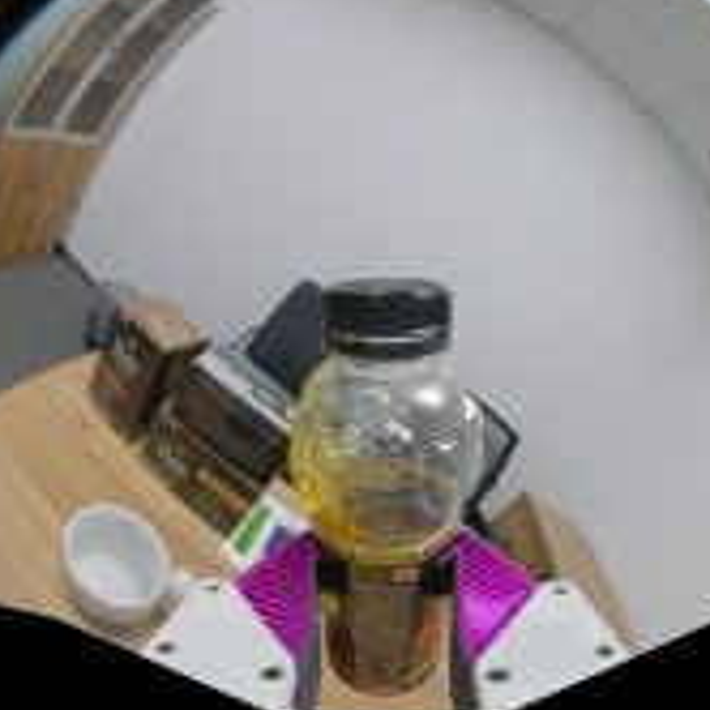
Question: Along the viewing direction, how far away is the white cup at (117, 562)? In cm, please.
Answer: 24.5 cm

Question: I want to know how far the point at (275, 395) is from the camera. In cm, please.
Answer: 38.7 cm

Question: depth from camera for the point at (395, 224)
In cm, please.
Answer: 149.7 cm

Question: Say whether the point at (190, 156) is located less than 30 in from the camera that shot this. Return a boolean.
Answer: false

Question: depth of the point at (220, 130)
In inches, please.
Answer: 58.9 in

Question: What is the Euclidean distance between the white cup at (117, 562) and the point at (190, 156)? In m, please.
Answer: 1.872 m

